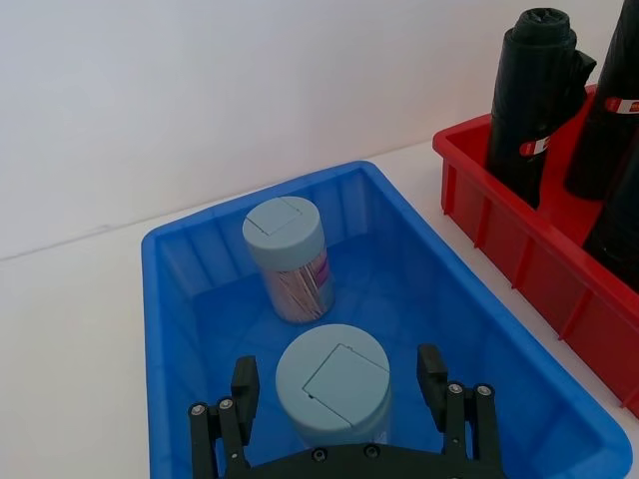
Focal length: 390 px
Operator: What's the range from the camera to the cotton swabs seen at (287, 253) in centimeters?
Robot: approx. 22.5 cm
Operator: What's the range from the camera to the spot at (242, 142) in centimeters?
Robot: approx. 38.2 cm
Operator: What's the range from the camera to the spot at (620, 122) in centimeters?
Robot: approx. 27.8 cm
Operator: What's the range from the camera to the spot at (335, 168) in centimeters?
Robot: approx. 30.4 cm
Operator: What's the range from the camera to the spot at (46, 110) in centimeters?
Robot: approx. 31.3 cm
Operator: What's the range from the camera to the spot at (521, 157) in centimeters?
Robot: approx. 25.5 cm
